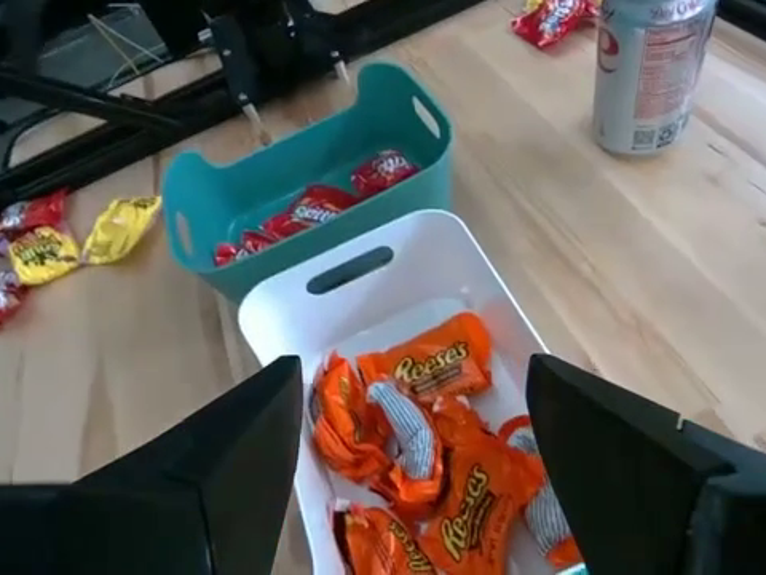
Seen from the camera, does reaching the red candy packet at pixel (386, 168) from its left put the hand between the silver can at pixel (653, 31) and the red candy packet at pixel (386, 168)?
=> no
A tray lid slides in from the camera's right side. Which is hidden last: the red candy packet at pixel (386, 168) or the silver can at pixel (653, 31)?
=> the red candy packet
